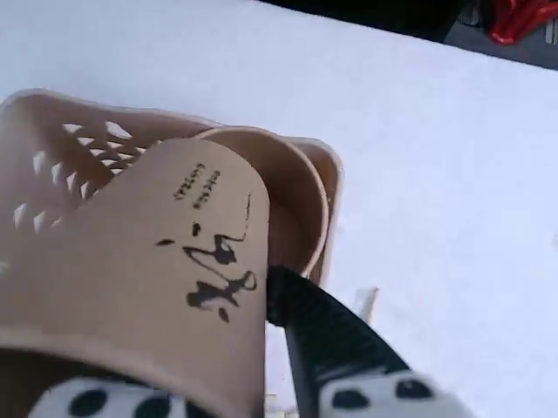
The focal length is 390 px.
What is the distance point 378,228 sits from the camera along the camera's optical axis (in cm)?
31.6

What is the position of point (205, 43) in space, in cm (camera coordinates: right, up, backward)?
(-7.6, 15.0, -35.6)

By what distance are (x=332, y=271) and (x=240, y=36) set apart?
227mm

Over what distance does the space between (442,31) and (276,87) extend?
44.9 centimetres

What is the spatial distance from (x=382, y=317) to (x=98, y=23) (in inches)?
14.01

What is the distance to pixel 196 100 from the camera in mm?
342

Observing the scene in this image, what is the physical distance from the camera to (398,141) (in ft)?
1.10

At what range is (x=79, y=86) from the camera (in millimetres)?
342

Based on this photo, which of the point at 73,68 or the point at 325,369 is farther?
the point at 73,68

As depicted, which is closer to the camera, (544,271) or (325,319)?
(325,319)

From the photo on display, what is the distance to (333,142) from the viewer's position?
1.096 ft

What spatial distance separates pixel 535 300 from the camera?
1.010 feet

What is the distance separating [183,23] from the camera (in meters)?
0.36

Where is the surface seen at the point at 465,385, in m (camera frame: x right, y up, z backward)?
(0.130, -0.130, -0.292)

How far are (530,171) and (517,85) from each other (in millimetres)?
80

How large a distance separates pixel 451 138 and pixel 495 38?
1.24 metres

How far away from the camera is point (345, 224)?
31.6 cm

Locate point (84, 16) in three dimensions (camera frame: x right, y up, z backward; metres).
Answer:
(-0.188, 0.177, -0.360)

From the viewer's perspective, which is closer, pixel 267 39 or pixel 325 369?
pixel 325 369

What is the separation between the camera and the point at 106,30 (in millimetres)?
357

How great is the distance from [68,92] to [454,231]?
346 millimetres
